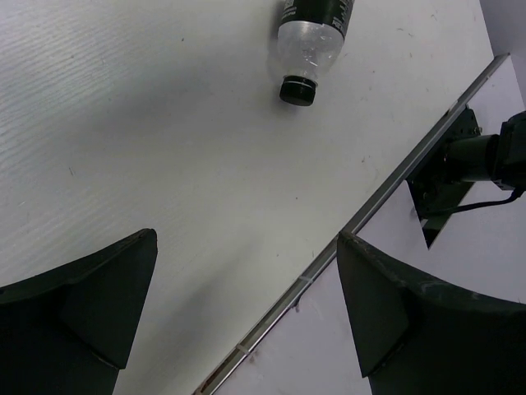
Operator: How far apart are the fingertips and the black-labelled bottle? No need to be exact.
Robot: 8 inches
